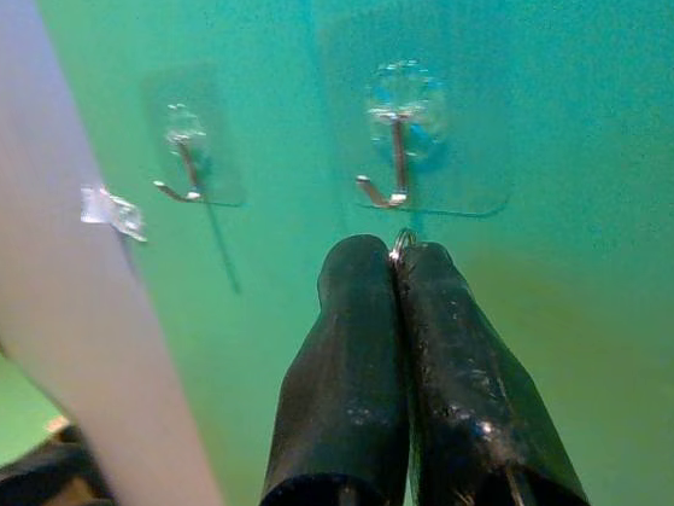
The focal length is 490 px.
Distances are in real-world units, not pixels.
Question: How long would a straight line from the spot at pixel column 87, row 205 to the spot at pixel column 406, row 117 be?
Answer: ~24.9 cm

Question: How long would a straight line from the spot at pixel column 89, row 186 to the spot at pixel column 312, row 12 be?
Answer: ~22.0 cm

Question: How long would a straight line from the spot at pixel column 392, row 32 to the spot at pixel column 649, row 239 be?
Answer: ~8.5 cm

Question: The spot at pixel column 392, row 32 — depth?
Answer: Maybe 13.2 cm.

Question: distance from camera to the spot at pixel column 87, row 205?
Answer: It's 31.3 cm away.

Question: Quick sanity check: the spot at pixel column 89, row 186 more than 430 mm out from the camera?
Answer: No

